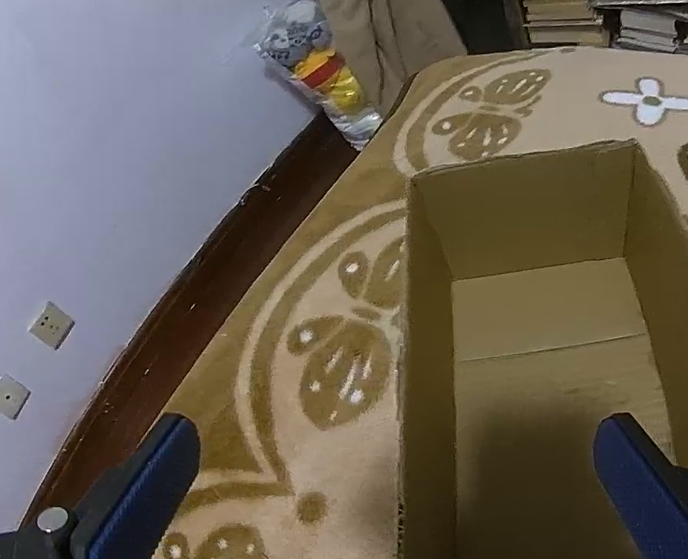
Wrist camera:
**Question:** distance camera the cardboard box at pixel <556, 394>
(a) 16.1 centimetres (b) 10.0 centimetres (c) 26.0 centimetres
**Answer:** c

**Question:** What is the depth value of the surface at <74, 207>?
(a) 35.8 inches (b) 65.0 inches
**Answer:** a

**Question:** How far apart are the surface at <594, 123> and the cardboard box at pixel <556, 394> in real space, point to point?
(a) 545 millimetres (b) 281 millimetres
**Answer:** b

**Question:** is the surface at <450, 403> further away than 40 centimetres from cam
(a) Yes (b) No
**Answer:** b

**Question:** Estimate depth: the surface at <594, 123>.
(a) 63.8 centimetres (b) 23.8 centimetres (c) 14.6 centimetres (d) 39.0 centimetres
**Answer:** d

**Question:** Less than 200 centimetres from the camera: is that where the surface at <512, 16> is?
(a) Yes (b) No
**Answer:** a

